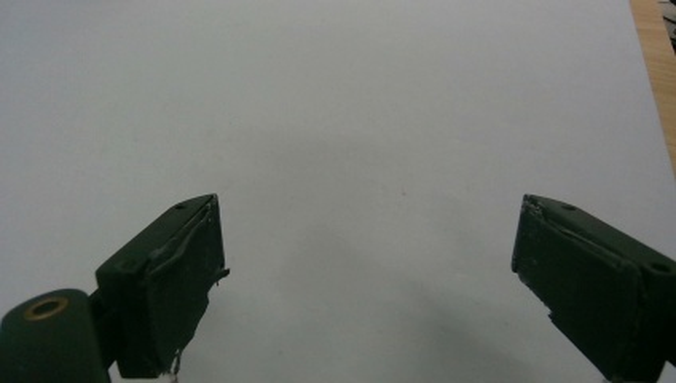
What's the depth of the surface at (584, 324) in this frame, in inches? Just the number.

2.8

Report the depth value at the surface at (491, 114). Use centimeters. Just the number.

18.3

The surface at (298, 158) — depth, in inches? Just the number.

6.4

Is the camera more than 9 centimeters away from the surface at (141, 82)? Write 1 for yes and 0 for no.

1

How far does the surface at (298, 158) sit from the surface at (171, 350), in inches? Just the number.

4.2

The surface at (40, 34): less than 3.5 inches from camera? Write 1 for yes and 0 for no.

0

